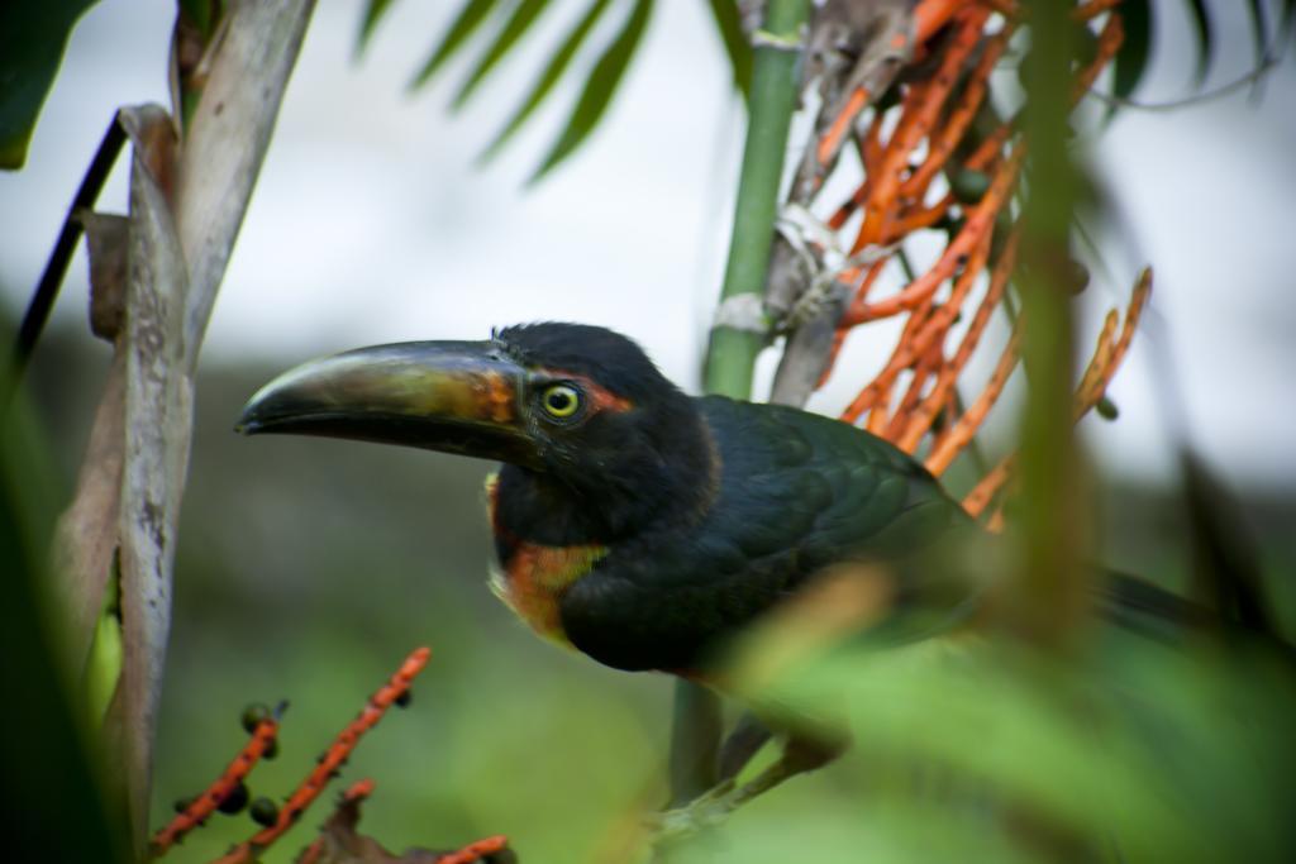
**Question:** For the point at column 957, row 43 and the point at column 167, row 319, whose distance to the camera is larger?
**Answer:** the point at column 957, row 43

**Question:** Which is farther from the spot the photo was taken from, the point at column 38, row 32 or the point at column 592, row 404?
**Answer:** the point at column 592, row 404

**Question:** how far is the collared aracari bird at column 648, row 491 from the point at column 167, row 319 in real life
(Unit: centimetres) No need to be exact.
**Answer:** 21 cm

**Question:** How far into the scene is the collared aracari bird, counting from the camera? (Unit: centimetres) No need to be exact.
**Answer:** 70 cm

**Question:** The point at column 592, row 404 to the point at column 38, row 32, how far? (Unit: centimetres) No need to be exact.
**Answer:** 23 cm

